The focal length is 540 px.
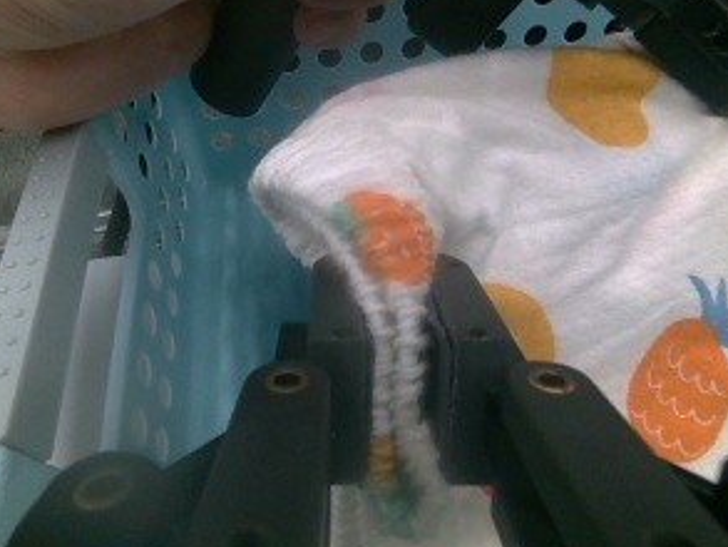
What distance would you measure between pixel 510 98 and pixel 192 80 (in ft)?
0.31

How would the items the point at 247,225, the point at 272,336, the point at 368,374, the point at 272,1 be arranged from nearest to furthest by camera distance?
the point at 368,374
the point at 272,1
the point at 272,336
the point at 247,225

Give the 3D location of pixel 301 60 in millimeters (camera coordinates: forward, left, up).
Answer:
(190, 22, 76)

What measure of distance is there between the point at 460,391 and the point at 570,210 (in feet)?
0.18

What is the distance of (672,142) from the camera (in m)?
0.11

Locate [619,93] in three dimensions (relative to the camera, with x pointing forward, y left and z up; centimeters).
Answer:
(11.5, -5.4, 3.8)

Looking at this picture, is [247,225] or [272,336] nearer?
[272,336]

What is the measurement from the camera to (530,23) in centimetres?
19.1

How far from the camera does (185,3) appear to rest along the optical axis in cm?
13.0

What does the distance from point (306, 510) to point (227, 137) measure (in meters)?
0.19

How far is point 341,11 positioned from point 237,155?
9.8 cm

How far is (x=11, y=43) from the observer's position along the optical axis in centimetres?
11.0

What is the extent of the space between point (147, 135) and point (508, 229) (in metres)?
0.12

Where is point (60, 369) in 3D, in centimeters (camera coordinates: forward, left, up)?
(10.0, 5.8, -1.8)

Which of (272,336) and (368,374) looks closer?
(368,374)

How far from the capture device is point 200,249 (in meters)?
0.20

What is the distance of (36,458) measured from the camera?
0.294 feet

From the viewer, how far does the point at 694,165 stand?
0.367 feet

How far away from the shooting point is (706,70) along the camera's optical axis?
11.5 centimetres

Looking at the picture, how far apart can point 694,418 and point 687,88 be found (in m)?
0.07

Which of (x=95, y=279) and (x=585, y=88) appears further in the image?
(x=95, y=279)

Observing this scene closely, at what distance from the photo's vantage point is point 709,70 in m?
0.12

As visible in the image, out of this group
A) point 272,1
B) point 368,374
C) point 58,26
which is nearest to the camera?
point 368,374
